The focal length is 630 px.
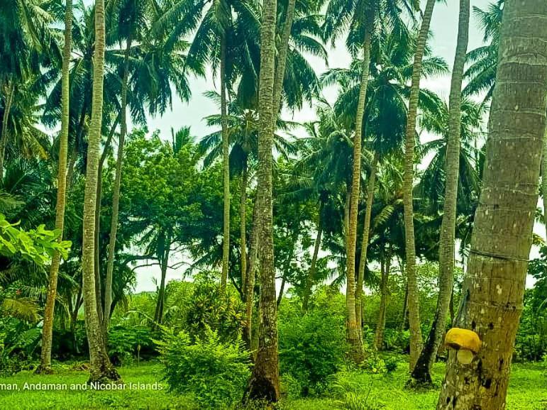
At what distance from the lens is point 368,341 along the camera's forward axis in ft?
82.3

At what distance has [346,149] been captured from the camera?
2564cm

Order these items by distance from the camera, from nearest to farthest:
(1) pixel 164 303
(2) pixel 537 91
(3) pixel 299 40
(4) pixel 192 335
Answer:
(2) pixel 537 91 → (4) pixel 192 335 → (3) pixel 299 40 → (1) pixel 164 303

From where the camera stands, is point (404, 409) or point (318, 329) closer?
point (404, 409)

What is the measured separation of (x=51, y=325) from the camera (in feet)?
56.9

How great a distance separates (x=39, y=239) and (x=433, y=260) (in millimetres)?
34229

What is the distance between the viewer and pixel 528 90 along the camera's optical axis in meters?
3.56

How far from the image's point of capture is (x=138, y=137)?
2562 cm

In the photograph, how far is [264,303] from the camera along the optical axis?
10288 millimetres

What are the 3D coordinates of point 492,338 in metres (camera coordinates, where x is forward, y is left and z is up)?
(3.45, -1.20, -0.73)

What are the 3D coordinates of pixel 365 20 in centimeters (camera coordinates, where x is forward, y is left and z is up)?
(1911, -279, 559)

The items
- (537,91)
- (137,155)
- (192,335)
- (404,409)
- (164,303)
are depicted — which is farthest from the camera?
(164,303)

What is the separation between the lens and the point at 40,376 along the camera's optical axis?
51.6 feet

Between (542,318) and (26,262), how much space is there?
1802 centimetres

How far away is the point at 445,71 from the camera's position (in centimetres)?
2324

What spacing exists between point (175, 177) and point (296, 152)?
22.6ft

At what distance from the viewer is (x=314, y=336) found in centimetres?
1152

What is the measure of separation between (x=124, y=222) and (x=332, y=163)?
8.81 meters

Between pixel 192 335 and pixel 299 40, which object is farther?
pixel 299 40

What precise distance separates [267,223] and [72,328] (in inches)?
593

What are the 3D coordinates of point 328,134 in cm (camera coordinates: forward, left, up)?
(2929, -257, 327)

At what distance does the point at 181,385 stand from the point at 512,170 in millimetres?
7748

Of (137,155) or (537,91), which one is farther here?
(137,155)
